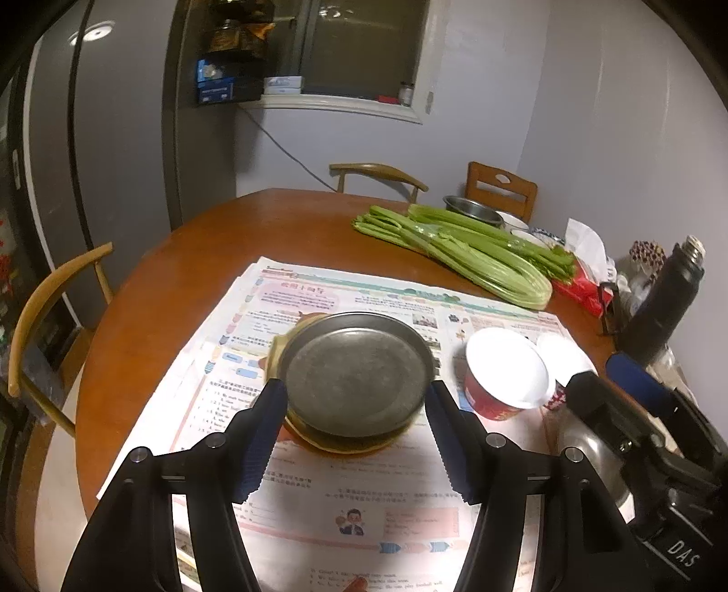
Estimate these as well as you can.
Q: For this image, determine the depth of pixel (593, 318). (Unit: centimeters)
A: 47.1
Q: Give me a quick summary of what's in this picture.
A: A black two-jaw gripper is held over a wooden table covered with printed sheets, with a round metal pan, paper bowls, celery and a dark bottle on it, and chairs around it.
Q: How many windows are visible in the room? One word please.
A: One
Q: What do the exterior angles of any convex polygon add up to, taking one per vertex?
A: They always add up to 360 degrees.
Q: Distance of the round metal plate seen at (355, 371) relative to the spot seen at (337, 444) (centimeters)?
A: 8.3
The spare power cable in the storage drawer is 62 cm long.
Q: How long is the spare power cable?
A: 62 cm
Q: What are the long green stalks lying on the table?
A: They look like celery.
